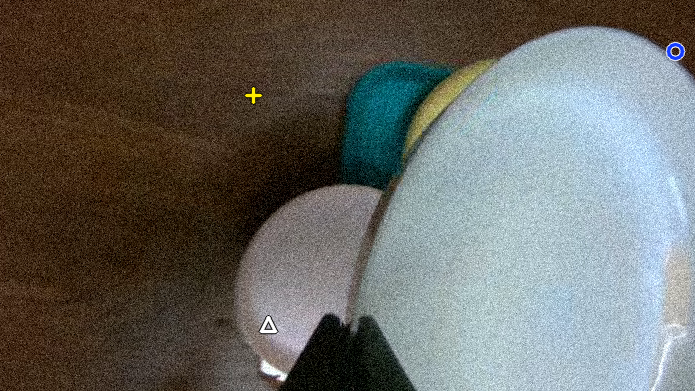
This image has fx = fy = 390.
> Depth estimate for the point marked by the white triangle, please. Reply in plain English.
About 363 mm.
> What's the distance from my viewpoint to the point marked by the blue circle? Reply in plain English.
432 mm from the camera.
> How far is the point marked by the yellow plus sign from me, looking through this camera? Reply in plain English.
352 mm.
